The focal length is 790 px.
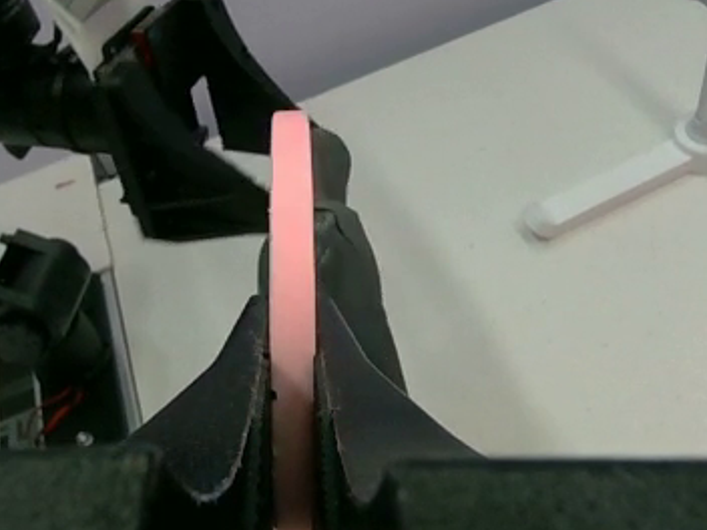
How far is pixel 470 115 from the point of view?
32.78 inches

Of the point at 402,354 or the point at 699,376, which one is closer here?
the point at 699,376

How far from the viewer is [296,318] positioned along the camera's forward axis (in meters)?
0.120

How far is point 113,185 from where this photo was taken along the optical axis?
0.870 meters

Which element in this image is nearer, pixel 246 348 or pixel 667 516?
pixel 667 516

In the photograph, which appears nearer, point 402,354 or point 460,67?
point 402,354

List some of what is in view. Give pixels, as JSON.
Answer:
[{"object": "hanger", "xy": [290, 205]}]

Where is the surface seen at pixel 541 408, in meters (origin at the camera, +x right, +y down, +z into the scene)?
(0.141, 0.108, 0.619)

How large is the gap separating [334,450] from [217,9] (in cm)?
36.9

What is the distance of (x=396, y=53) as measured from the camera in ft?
3.149

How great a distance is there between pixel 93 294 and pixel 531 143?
45.6 cm

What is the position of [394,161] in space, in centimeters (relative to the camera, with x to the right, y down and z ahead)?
(4.2, -10.7, 81.3)

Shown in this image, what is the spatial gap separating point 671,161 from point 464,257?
20.4cm

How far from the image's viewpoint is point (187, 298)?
0.751 meters

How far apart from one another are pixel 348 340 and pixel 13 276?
55.0 cm

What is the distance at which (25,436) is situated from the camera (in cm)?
68.0

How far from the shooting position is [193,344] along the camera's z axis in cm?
71.6

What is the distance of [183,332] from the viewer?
72.7cm
